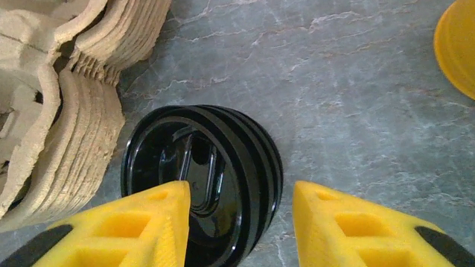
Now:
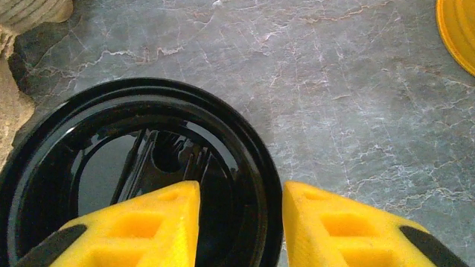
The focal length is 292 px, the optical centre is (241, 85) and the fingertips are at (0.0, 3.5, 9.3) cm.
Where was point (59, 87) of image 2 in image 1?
[141, 106]
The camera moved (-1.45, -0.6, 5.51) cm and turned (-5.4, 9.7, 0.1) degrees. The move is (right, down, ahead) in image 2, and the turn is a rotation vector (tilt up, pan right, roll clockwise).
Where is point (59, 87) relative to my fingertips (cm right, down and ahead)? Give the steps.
Same point in image 1: (141, 106)
Lens distortion: small, but the point shifts too little to triangulate reliably
Estimated depth ≈ 17.8 cm
Right of the camera = (x - centre x) × depth / focal length = (59 - 241) × 17.8 / 292 = -11.1 cm
Down from the camera = (y - centre y) × depth / focal length = (87 - 85) × 17.8 / 292 = 0.1 cm
From the fingertips = (right, down, depth) - fingertips = (-11.1, 0.1, 17.8) - (0.0, 3.5, 9.3) = (-11.1, -3.4, 8.5) cm
Would closing now pinch that exact spot? no
